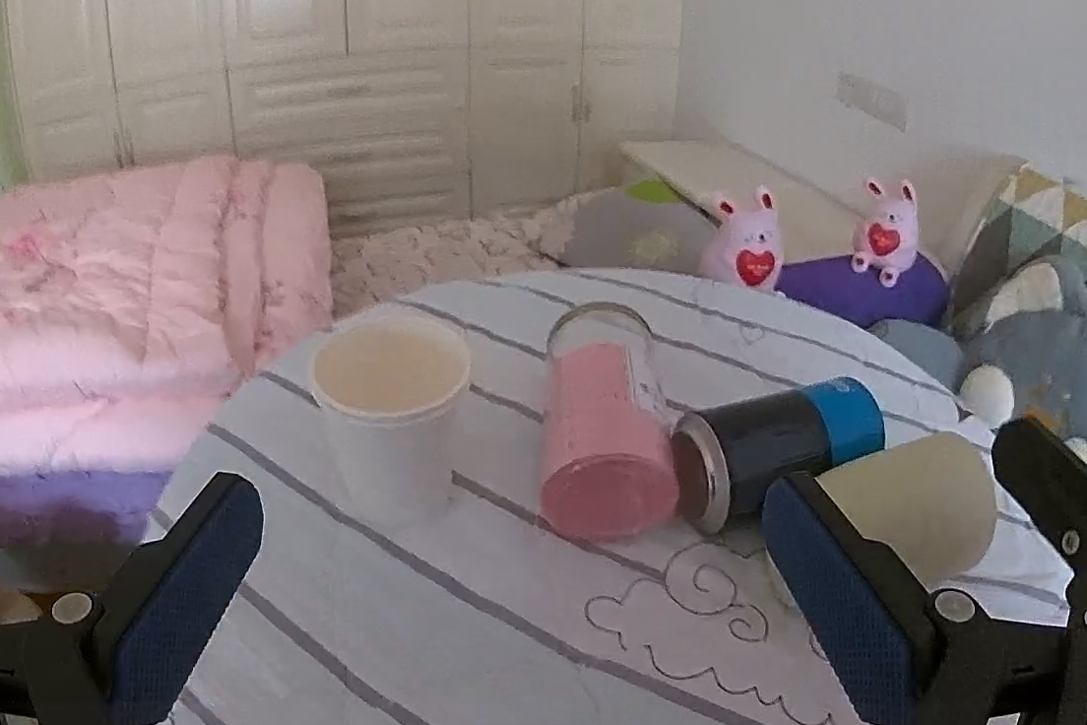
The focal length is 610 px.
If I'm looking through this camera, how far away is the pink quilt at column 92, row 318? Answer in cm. 73.3 cm
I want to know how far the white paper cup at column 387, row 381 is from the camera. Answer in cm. 25.9 cm
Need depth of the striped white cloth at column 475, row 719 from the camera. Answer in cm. 20.2 cm
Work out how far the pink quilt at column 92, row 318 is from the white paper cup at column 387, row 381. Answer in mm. 728 mm
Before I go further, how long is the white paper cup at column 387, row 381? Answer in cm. 10.2 cm
